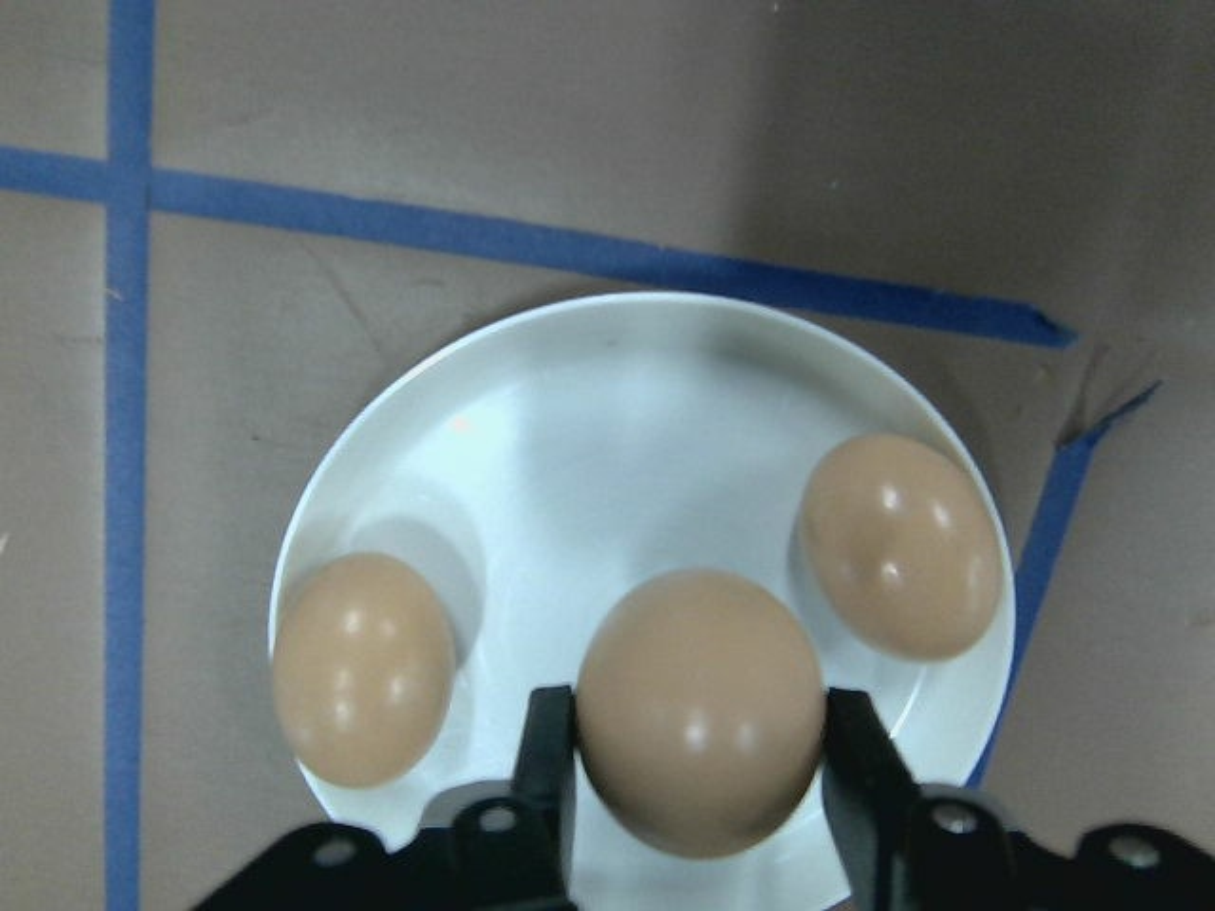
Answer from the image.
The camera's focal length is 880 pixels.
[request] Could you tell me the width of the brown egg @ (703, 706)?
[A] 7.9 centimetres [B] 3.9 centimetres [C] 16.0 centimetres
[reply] [B]
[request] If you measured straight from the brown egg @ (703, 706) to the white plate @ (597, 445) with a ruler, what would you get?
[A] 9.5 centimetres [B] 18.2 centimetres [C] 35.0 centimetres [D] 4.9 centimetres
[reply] [A]
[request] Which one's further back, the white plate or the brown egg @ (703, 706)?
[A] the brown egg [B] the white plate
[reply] [B]
